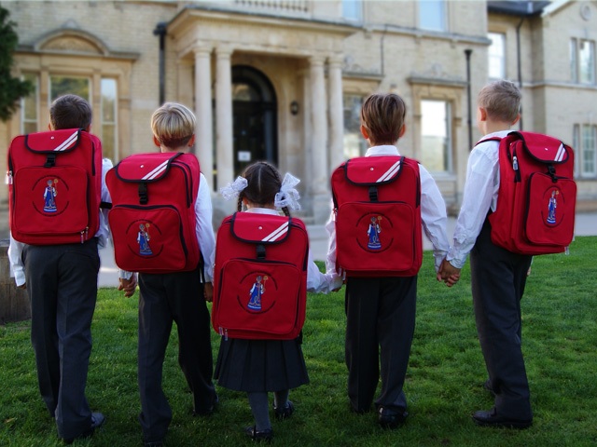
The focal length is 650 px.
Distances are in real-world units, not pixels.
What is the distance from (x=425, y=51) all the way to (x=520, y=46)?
6748mm

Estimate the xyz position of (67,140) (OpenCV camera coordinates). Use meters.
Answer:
(-1.24, -0.45, 3.50)

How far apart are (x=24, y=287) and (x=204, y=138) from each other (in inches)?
479

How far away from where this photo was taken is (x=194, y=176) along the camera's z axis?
11.5 ft

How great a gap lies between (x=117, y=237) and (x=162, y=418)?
3.33ft

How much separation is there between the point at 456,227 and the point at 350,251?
68cm

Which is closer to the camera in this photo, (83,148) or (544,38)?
(83,148)

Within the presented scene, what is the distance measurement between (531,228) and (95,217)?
2382 millimetres

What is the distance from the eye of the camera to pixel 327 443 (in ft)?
11.6

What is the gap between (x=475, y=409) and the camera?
13.2 feet

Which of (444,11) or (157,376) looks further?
(444,11)

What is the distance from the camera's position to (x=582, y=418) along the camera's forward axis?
3820 millimetres

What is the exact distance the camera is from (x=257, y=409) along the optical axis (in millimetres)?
3535

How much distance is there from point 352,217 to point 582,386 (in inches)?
80.2

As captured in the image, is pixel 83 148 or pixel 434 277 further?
pixel 434 277

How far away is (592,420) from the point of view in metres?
3.76

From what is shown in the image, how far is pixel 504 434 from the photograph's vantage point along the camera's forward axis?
361 centimetres

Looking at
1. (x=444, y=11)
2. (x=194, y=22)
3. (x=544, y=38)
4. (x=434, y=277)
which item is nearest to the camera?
(x=434, y=277)

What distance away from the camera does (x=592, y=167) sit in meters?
27.5

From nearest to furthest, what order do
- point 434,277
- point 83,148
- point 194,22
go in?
point 83,148 < point 434,277 < point 194,22

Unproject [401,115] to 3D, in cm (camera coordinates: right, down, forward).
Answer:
(60, -63, 381)

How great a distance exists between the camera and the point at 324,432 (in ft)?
12.1

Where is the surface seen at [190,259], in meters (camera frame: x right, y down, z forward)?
(-0.58, 0.19, 3.49)
